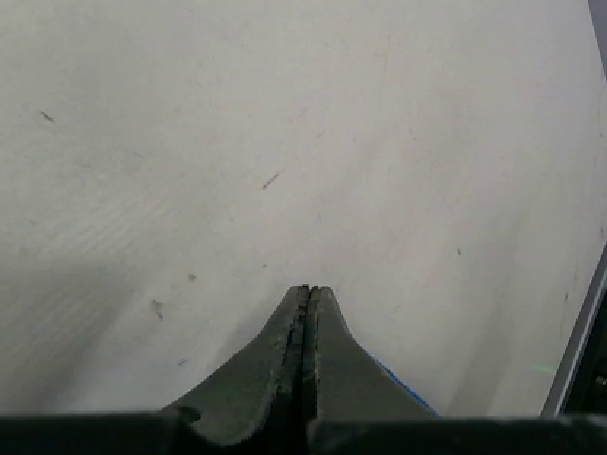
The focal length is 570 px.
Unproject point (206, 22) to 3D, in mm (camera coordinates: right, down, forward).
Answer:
(-33, -70, 193)

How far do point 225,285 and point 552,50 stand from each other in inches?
13.20

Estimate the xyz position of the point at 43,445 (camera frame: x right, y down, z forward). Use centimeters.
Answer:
(-1.5, 1.2, 3.4)

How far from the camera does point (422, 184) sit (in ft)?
0.940

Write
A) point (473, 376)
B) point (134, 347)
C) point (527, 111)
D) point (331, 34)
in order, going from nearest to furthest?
1. point (134, 347)
2. point (331, 34)
3. point (473, 376)
4. point (527, 111)

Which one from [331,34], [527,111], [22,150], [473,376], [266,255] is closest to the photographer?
[22,150]

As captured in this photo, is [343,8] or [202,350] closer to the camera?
[202,350]

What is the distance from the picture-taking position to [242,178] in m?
0.205

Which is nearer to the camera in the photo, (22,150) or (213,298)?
(22,150)

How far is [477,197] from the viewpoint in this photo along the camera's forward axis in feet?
1.074

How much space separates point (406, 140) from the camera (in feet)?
0.907

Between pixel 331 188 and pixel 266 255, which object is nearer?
pixel 266 255

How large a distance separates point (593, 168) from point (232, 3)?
15.35 inches

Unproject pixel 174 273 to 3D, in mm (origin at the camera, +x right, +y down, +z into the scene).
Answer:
(-41, 15, 187)

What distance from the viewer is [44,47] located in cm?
15.7

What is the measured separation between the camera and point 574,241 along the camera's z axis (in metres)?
0.442

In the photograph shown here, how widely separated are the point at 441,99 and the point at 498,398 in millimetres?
187

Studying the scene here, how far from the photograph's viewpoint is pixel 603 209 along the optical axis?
1.621 ft

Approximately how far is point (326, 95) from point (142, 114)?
3.35 inches

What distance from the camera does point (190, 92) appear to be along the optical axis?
0.189 meters

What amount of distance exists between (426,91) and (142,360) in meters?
0.193

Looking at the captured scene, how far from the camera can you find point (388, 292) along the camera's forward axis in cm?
26.7

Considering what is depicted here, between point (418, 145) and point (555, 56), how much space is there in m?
0.206
